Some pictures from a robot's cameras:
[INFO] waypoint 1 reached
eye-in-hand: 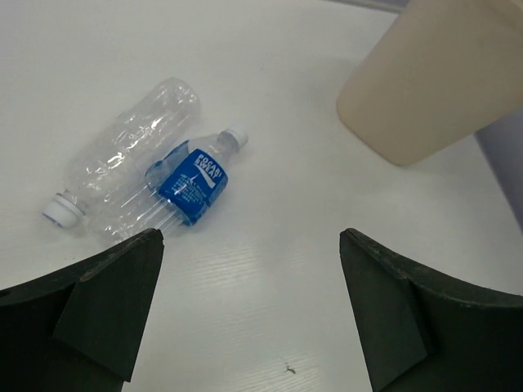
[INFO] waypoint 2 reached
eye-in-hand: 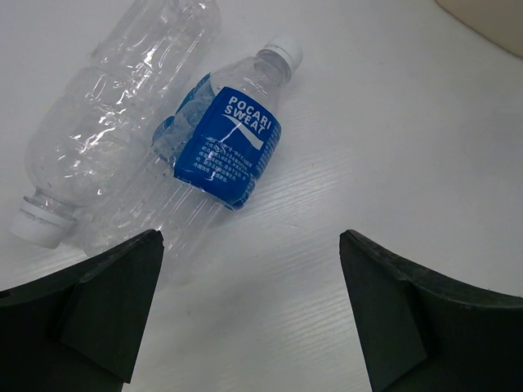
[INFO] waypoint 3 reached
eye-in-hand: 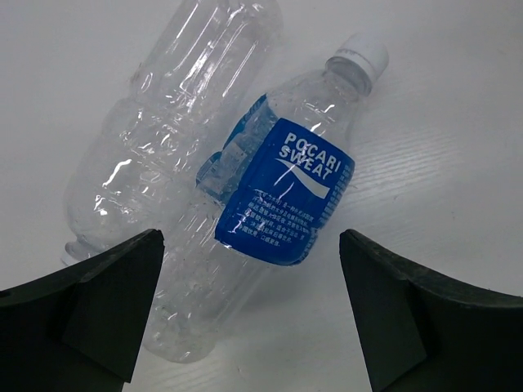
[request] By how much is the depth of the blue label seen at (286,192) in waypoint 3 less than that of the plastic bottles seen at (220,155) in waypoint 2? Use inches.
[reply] 1.6 in
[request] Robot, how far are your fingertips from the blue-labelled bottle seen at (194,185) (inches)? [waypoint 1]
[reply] 7.5 in
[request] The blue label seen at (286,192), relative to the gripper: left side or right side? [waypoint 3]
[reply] Right
